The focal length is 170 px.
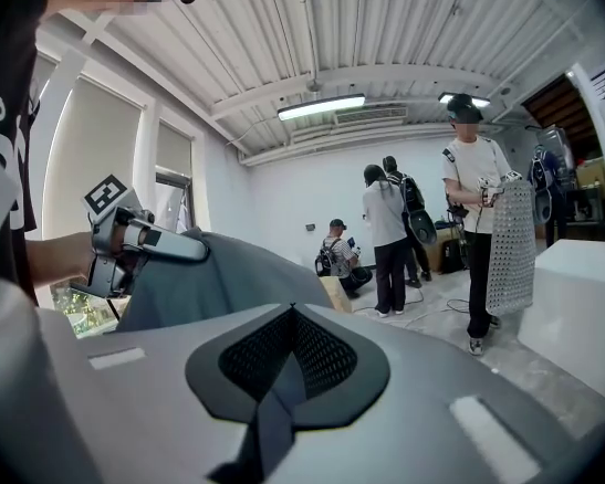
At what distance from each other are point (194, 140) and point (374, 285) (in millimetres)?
3240

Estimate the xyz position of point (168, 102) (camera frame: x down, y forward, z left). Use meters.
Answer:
(-1.447, 1.103, 1.426)

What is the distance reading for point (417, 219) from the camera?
5.629ft

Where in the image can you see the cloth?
[230, 276]

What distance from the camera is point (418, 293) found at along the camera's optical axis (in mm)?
1761

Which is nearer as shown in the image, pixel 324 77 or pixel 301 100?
pixel 324 77

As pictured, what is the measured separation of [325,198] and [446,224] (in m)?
2.08

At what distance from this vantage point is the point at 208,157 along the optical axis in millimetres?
1865

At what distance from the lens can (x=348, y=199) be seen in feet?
9.69

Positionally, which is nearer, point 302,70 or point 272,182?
point 302,70

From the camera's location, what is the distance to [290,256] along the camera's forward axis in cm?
306.7

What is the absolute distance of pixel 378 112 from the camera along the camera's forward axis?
2.04 meters

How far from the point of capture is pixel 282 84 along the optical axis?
4.752 feet

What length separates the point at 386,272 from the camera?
1.53 m

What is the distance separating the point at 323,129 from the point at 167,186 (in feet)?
8.33

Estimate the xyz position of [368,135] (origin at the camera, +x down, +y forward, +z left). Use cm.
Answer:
(-180.1, 242.3, -115.8)

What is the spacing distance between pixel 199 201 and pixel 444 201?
4.09m

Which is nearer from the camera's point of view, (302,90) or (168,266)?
(168,266)
